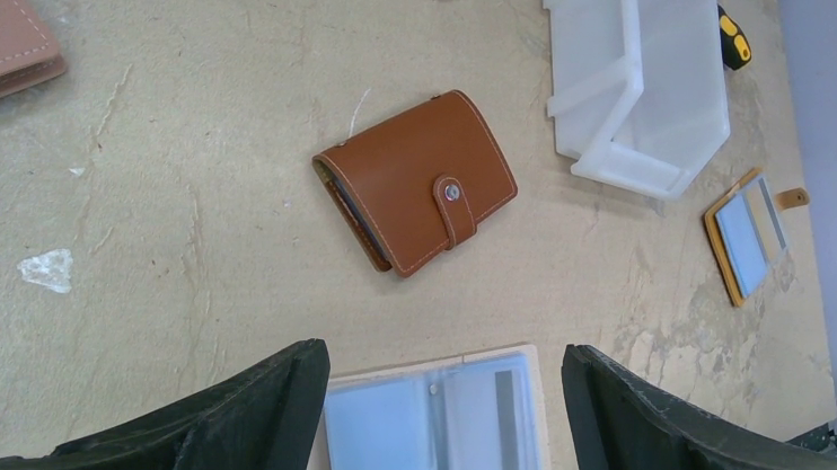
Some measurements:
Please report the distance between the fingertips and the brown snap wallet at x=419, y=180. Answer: Around 143 millimeters to the brown snap wallet at x=419, y=180.
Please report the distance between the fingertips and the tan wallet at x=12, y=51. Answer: Around 192 millimeters to the tan wallet at x=12, y=51.
